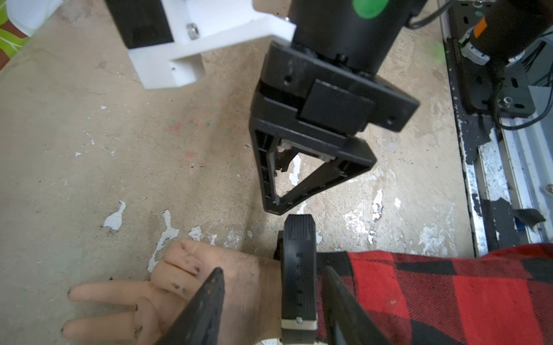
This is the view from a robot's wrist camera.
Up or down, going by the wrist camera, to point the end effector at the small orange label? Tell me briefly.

Up from the camera's view.

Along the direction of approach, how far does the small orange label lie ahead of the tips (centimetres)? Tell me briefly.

Around 23.6 centimeters to go.

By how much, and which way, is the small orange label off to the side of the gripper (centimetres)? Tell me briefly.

From here, 26.5 centimeters right.

